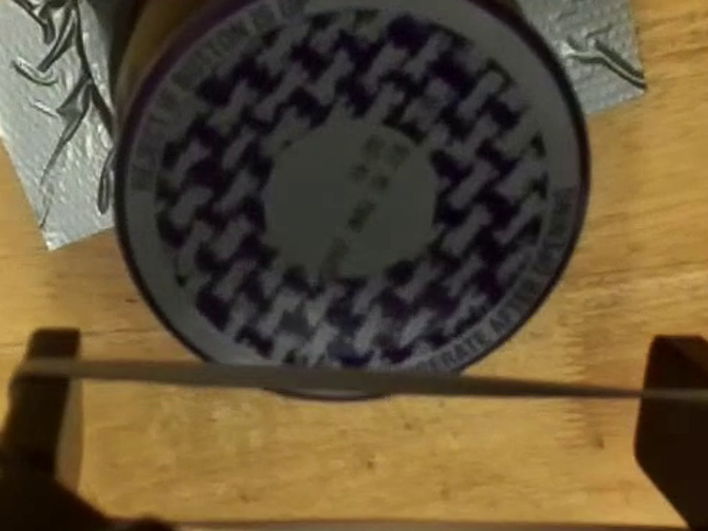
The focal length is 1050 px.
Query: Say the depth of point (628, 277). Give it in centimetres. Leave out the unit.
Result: 31.7
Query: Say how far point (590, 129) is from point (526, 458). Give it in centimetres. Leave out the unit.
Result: 10.6
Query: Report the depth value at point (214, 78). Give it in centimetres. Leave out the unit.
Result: 14.8
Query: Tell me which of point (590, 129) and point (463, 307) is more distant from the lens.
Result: point (590, 129)
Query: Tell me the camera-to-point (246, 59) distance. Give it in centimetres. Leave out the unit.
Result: 14.8
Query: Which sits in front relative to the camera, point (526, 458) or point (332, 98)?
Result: point (332, 98)
